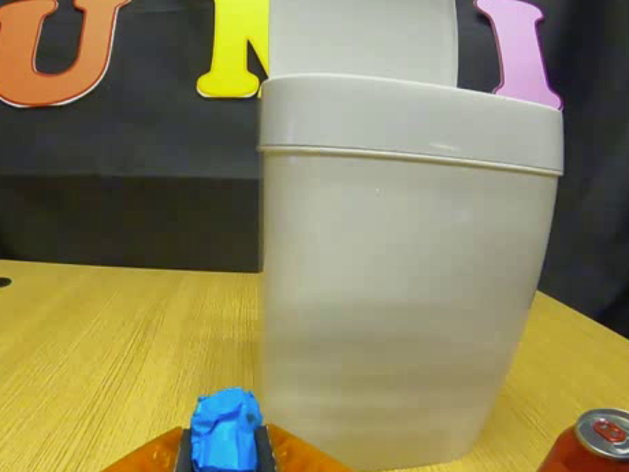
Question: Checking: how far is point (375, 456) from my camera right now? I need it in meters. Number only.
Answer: 0.266

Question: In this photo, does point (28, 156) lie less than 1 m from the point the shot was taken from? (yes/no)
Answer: Yes

